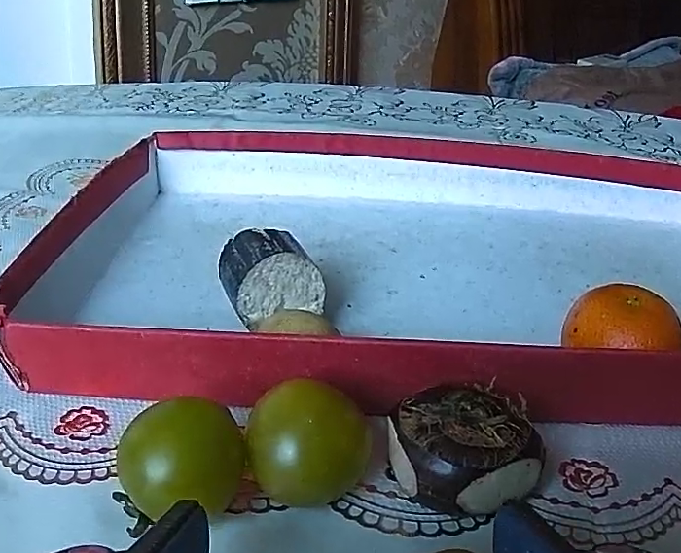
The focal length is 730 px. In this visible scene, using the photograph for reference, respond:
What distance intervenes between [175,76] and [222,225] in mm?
676

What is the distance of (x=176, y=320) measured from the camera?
0.28 metres

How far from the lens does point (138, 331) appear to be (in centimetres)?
20.8

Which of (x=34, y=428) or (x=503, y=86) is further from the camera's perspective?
(x=503, y=86)

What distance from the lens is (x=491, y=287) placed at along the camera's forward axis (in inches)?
12.02

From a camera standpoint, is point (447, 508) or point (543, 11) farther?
point (543, 11)

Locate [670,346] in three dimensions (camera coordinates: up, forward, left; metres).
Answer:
(-0.021, 0.220, -0.108)

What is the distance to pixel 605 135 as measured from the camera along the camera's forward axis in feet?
1.87

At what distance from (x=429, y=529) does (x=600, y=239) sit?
8.61 inches

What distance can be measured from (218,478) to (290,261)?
3.80 inches

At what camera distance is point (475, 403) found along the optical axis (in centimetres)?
19.9

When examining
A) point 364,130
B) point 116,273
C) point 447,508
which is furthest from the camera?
point 364,130

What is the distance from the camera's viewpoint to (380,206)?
0.38 meters

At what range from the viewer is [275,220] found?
36.0 cm

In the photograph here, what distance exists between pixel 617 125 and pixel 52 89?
52.0 centimetres

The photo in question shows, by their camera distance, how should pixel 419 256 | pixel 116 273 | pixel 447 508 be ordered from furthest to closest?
pixel 419 256 → pixel 116 273 → pixel 447 508

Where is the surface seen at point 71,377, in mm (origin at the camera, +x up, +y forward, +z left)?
(-31, 220, 86)

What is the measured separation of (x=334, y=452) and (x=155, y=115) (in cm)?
42.9

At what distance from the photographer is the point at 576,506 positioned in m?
0.19

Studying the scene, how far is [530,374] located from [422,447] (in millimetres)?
46

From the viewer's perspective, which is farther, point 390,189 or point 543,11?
point 543,11

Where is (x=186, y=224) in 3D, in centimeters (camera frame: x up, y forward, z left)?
(2.6, 35.3, 7.6)

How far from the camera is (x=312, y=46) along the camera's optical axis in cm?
107.7
